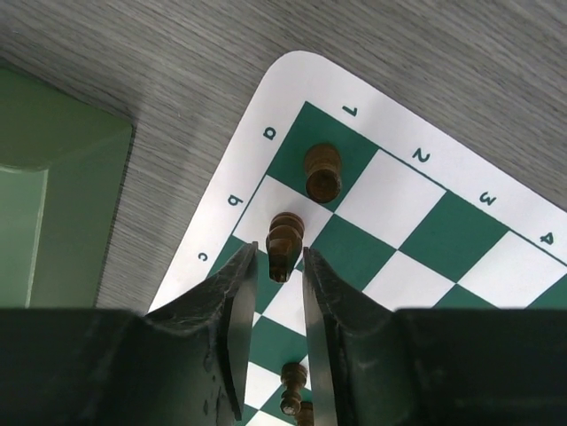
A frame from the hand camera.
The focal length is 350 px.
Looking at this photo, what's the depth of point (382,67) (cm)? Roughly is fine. 14 cm
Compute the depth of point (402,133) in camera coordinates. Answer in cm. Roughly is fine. 14 cm
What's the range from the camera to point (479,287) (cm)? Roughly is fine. 17 cm
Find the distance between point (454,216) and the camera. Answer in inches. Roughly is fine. 6 in
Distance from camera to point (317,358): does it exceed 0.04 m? Yes
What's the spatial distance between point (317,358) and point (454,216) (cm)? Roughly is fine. 11 cm
